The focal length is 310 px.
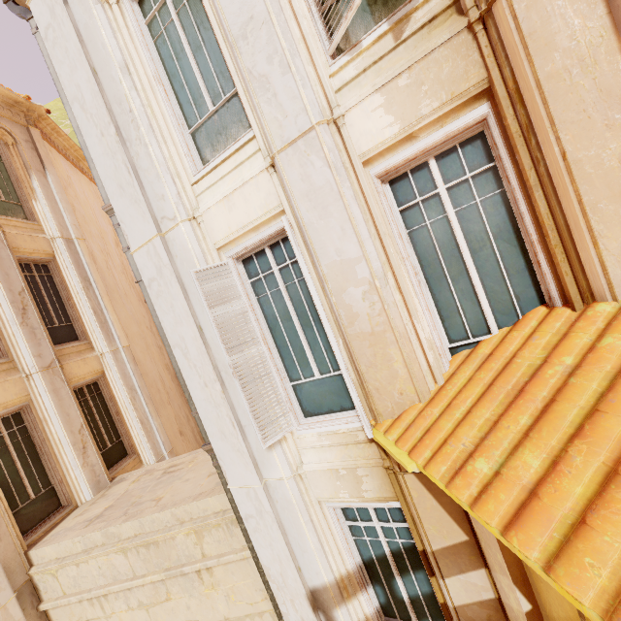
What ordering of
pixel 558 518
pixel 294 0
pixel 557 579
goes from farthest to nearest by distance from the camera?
pixel 294 0 → pixel 558 518 → pixel 557 579

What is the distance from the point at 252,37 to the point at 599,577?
15.9ft

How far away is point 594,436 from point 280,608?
5.44m

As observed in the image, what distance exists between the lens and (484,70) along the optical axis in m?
2.61

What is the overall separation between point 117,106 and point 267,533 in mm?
6505

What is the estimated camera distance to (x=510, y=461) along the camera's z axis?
206 cm

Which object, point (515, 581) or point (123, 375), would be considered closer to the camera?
point (515, 581)

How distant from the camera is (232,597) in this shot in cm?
554

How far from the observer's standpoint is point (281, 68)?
320 centimetres

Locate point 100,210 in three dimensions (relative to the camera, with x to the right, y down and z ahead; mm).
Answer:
(-9218, -4407, 13625)

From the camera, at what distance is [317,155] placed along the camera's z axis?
3.22m

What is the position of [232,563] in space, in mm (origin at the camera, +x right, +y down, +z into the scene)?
(-1378, 4458, 5477)

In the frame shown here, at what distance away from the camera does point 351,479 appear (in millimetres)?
4090

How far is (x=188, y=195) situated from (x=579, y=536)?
4.86 metres

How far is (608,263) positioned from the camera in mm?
2396

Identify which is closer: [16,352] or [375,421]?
[375,421]

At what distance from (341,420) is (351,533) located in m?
1.96

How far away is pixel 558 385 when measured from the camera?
2.25 meters

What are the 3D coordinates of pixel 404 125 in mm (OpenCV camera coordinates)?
(892, -1760, 2957)

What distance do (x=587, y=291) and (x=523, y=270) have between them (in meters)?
0.56

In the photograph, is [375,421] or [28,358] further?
[28,358]

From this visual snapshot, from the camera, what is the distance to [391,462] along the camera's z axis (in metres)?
3.71

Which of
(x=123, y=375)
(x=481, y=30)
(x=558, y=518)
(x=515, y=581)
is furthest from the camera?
(x=123, y=375)
